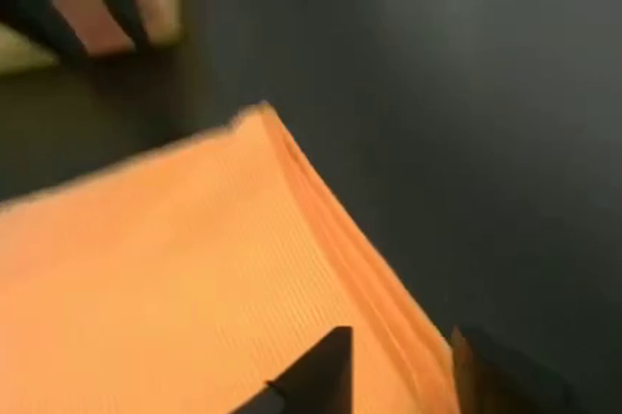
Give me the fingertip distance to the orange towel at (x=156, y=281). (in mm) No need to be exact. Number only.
124

